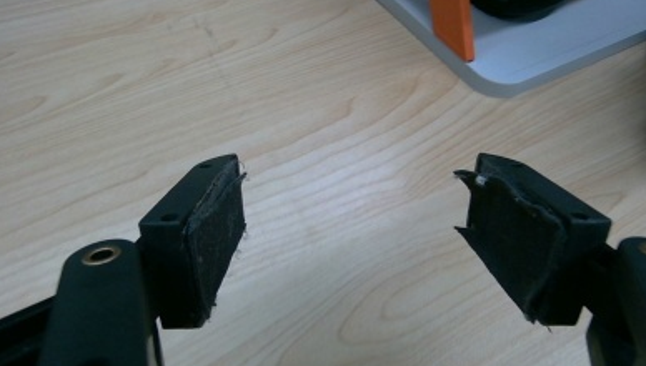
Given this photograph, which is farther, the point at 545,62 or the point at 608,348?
the point at 545,62

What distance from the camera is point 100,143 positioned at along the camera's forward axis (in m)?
0.223

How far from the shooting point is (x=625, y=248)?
0.067 m

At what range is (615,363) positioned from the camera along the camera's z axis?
0.205 ft

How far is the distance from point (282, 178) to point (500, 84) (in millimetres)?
154

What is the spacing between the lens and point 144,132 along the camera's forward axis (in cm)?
22.7

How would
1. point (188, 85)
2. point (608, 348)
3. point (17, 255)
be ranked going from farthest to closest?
point (188, 85)
point (17, 255)
point (608, 348)

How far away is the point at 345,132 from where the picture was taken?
22.4 cm

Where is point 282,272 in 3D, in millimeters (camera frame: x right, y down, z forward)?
(-19, 43, 174)

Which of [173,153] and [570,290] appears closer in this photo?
[570,290]

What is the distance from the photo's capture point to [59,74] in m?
0.261

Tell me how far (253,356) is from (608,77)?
11.51 inches

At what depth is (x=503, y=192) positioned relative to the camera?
8.9cm

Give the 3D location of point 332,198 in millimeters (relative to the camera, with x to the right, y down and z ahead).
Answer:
(5, 9, 197)

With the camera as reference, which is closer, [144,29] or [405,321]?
[405,321]

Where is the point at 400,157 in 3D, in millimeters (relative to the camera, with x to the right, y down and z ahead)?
(46, -15, 212)

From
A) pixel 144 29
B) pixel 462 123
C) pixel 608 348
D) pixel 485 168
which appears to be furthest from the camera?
pixel 144 29

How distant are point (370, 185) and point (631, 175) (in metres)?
0.152

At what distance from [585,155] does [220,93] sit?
9.16 inches

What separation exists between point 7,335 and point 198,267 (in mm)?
32

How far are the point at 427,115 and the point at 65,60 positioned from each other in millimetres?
262

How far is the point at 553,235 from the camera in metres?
0.073

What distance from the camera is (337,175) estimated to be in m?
0.206
